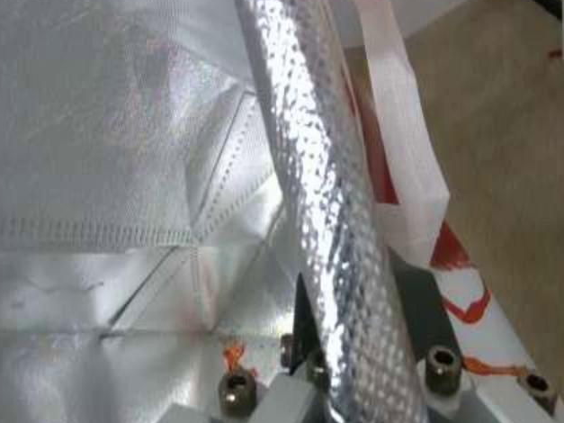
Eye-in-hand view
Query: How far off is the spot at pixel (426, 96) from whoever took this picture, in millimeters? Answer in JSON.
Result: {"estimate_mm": 1297}
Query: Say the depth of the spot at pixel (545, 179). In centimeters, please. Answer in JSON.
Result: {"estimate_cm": 97}
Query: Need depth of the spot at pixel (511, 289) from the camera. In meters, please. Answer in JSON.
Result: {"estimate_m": 0.86}
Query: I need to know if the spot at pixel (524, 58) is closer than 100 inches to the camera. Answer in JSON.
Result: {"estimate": true}
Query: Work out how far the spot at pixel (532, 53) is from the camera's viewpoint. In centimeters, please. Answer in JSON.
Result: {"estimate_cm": 120}
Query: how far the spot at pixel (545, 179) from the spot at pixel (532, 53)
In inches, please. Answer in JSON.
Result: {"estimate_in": 15}
